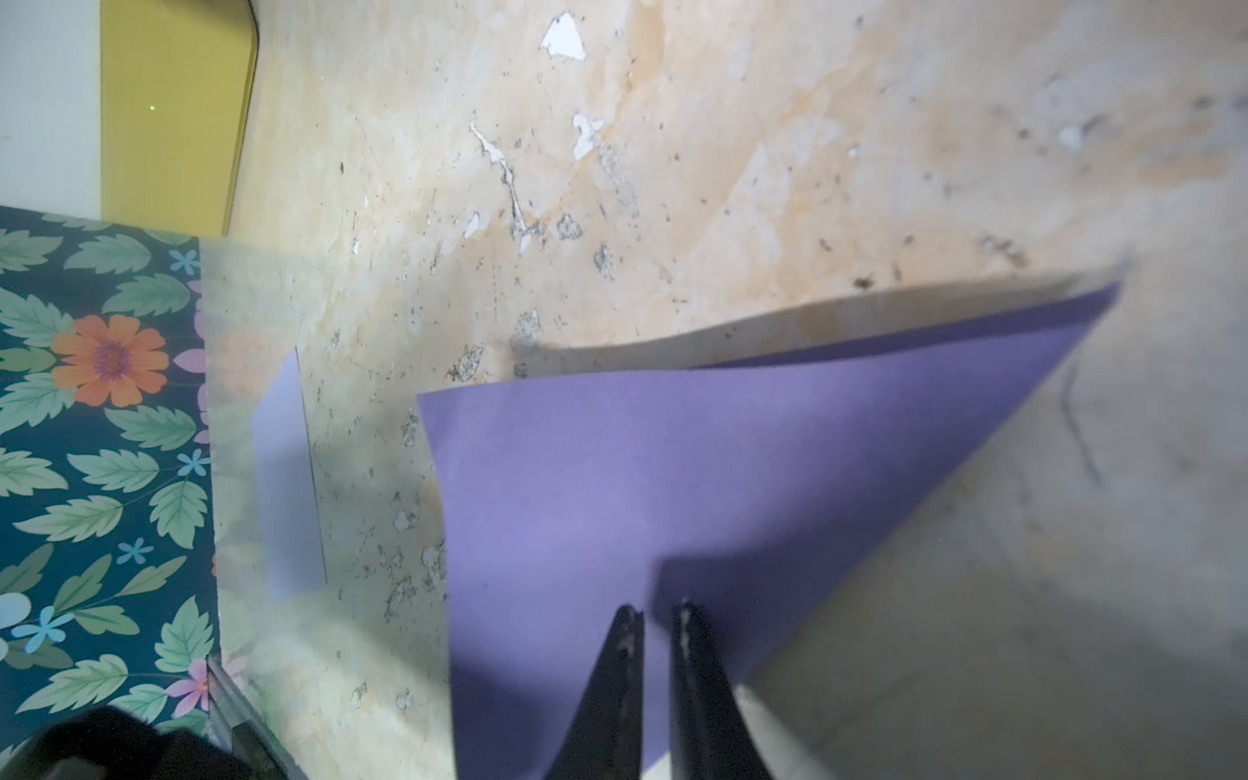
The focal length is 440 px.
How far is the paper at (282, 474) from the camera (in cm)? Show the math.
Real size: about 14.7 cm
Edges: (271, 384), (298, 593)
Apparent size = sqrt((298 - 271)^2 + (593 - 384)^2) = 211 px
Depth = focal length * real size / apparent size = 440 * 14.7 / 211 = 30.7 cm
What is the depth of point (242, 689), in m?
0.435
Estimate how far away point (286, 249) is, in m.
0.302
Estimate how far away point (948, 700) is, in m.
0.071
